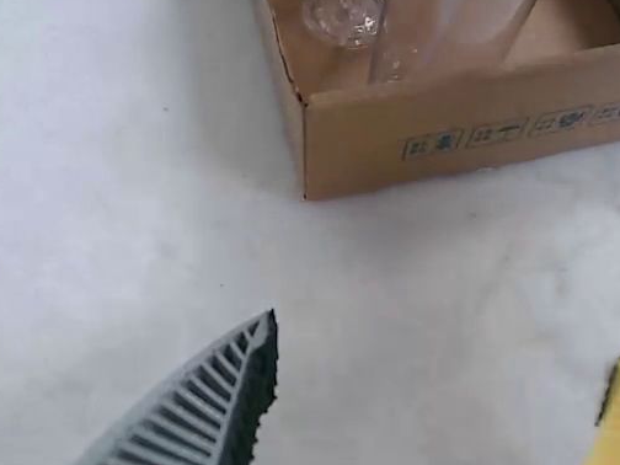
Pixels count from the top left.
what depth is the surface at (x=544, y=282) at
It's about 0.182 metres away.
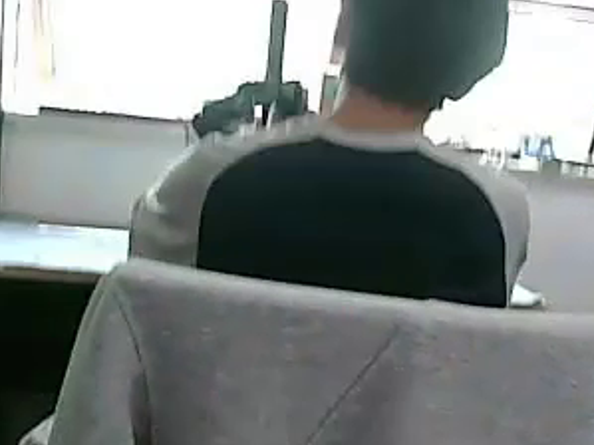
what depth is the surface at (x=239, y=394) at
It's about 0.547 metres away.
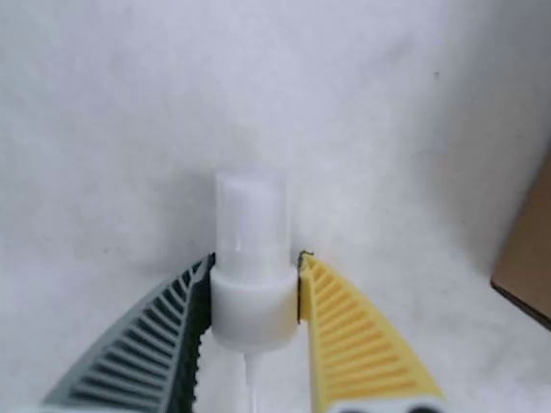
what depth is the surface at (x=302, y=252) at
It's about 0.131 metres away.
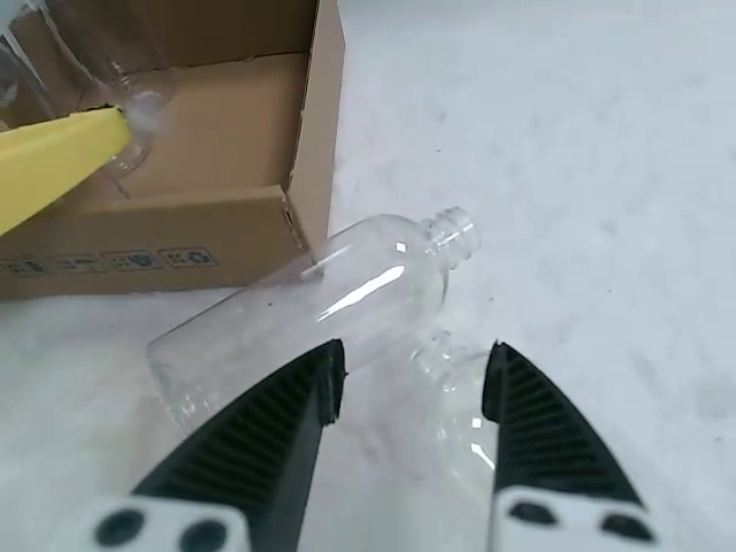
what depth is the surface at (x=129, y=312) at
It's about 0.219 metres away.
